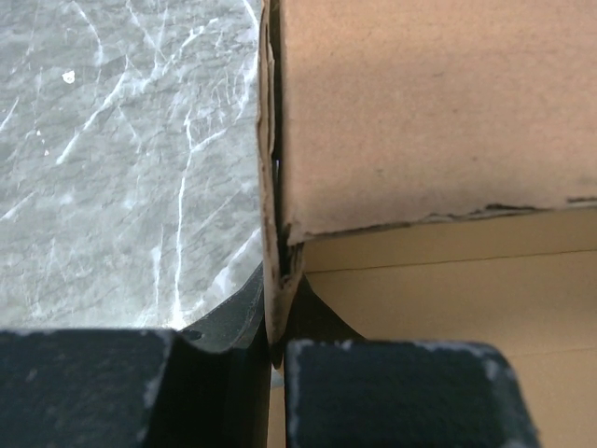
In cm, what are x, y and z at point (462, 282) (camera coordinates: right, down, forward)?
(10.3, 3.5, 22.8)

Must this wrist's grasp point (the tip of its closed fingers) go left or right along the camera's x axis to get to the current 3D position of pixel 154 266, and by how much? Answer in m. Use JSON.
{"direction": "left", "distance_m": 0.080}

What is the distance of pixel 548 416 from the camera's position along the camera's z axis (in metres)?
0.216

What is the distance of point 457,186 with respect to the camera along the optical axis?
66 mm

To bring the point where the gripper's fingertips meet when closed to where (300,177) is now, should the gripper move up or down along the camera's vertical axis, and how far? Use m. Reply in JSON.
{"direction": "up", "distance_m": 0.027}

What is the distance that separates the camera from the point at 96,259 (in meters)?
0.214

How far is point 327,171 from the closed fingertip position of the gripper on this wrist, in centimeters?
8.6

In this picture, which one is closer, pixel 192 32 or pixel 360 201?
pixel 360 201

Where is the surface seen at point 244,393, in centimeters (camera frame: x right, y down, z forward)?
(-0.9, 2.9, 6.2)

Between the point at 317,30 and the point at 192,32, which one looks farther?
the point at 192,32

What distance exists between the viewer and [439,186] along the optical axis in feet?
0.218

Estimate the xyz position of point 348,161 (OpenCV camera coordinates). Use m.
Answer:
(0.010, -0.012, 0.069)

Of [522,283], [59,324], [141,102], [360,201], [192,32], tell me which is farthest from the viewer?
[192,32]

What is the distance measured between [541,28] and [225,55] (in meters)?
0.250

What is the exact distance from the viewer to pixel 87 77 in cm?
25.5

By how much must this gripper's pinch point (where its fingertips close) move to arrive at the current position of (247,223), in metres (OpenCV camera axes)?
(-0.026, -0.020, 0.090)

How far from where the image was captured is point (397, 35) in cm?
7.8

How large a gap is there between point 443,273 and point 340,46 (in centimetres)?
18.6

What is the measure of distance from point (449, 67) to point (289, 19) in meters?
0.036

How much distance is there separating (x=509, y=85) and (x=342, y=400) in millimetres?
72

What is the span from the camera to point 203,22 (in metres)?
0.291

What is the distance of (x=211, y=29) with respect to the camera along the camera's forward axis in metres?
0.290

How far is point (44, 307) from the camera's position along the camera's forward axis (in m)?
0.201

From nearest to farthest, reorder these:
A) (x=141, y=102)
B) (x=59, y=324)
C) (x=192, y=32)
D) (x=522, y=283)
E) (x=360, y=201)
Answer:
(x=360, y=201)
(x=59, y=324)
(x=522, y=283)
(x=141, y=102)
(x=192, y=32)

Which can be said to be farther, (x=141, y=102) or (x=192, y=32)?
(x=192, y=32)

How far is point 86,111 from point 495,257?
28.8cm

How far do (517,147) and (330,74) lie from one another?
39mm
